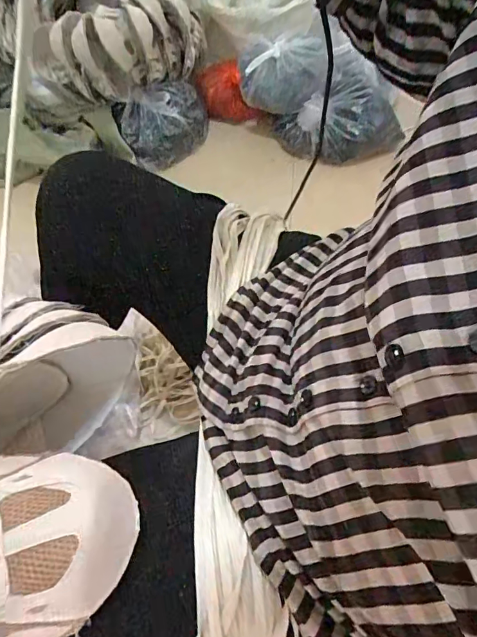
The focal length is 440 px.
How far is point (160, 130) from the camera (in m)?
1.011
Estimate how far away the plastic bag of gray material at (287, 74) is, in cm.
103.5
